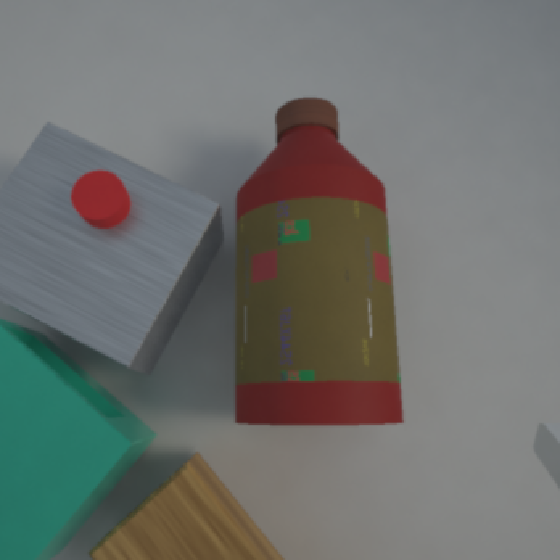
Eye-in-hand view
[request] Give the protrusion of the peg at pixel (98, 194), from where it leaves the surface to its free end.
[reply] 1.1 cm.
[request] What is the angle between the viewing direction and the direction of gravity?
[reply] 15°.
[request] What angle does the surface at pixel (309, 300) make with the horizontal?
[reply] 11°.
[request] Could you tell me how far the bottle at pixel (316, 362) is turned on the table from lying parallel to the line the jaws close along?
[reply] 89°.
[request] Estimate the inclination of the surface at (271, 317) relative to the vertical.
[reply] 53°.
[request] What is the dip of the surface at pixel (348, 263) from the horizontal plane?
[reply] 16°.
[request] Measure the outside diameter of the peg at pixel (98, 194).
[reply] 2.2 cm.
